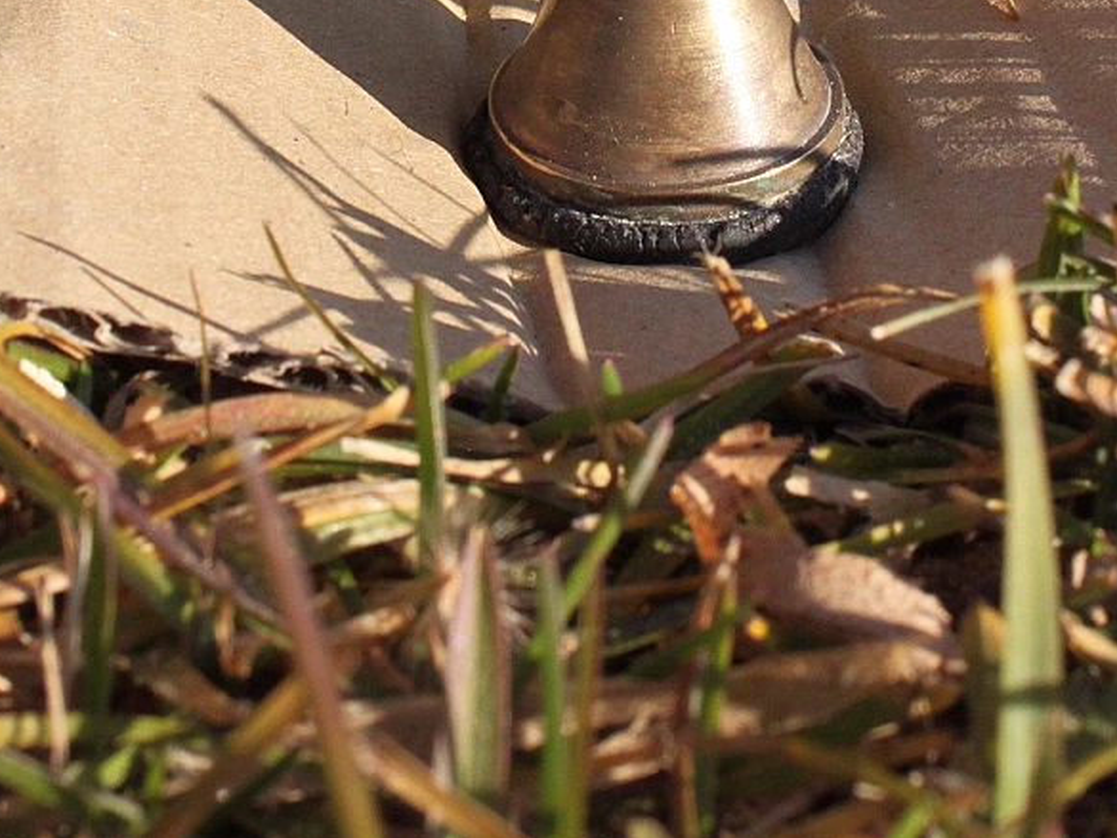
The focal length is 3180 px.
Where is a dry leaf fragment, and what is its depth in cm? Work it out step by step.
Pixel: (789, 558)
Edge pixels: (690, 466), (946, 649)
Span in pixels = √((946 − 690)² + (649 − 466)²) = 315 px
Actual span ≈ 2.3 cm
Depth = focal length × actual span ÷ span in pixels = 3180 × 2.3 ÷ 315 = 23.2 cm
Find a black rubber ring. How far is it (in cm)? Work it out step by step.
Pixel: (661, 235)
Edge pixels: (491, 207), (839, 210)
Span in pixels = √((839 − 491)² + (210 − 207)²) = 348 px
Actual span ≈ 3.1 cm
Depth = focal length × actual span ÷ span in pixels = 3180 × 3.1 ÷ 348 = 28.3 cm
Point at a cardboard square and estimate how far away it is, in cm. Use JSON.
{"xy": [363, 71], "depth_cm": 29.5}
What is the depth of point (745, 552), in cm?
23.5
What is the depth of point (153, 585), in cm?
22.6
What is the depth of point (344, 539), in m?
0.24
